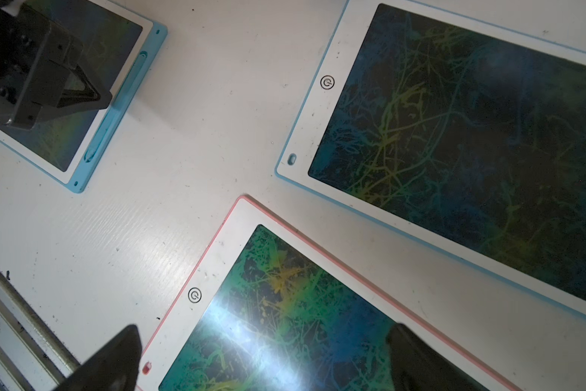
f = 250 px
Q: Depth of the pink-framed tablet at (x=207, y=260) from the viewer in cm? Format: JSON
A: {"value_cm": 23.2}
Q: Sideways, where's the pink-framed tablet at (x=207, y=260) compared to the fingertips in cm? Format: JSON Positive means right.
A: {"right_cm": -4.8}
